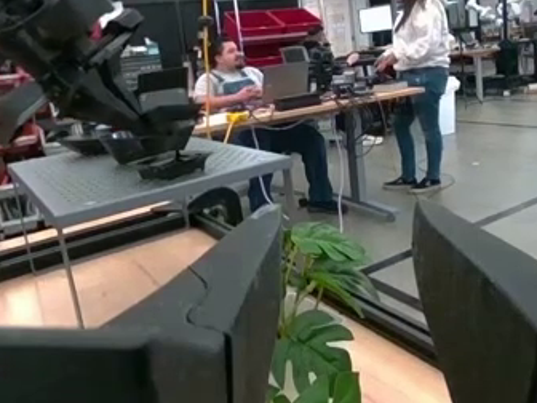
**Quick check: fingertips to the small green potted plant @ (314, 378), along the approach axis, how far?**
159 mm

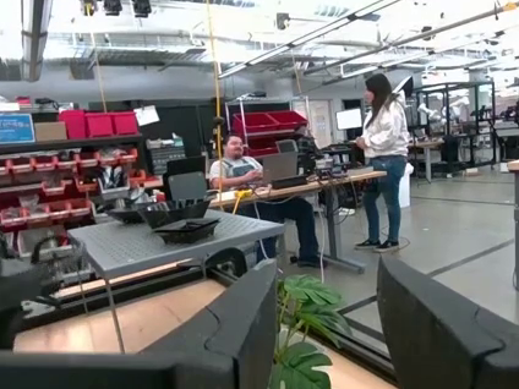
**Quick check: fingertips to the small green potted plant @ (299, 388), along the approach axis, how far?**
154 mm

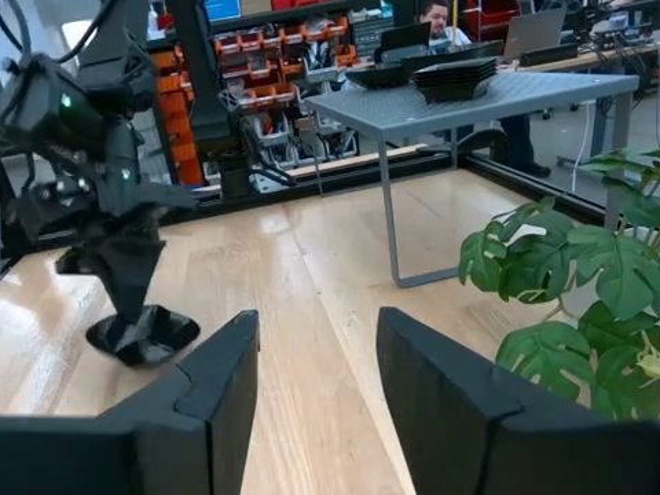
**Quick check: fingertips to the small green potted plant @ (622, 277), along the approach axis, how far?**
113 mm

